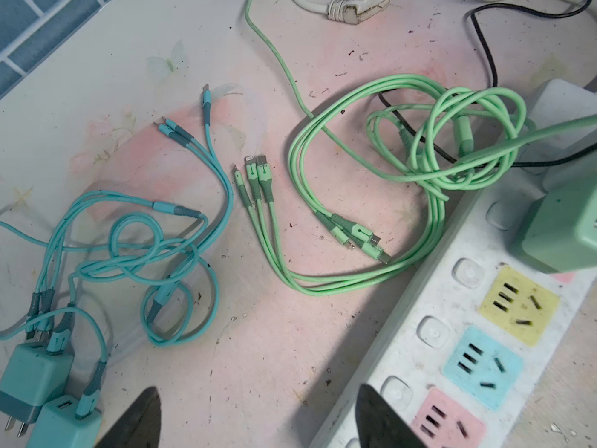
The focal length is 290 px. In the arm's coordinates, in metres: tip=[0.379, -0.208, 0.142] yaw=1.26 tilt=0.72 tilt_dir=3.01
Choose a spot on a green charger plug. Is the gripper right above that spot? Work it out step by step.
Green charger plug: at (583, 226)
Where the gripper would land: (279, 347)
Gap right in the image ~ 0.156 m
Gap up in the image ~ 0.064 m
Image right, in the arm's axes = (cos(yaw), sin(yaw)) = (cos(1.26), sin(1.26)) = (0.306, 0.952)
Image up, in the arm's axes = (-sin(yaw), cos(yaw)) = (-0.952, 0.306)
Move = gap right * image right + gap up * image up = 0.156 * (0.306, 0.952) + 0.064 * (-0.952, 0.306) = (-0.013, 0.168) m
New position = tip + move = (0.379, -0.208) + (-0.013, 0.168) = (0.366, -0.040) m
Length of the move = sqrt((-0.013)**2 + 0.168**2) = 0.169 m
Lined up (within 0.02 m)? 0.169 >= 0.02, so no
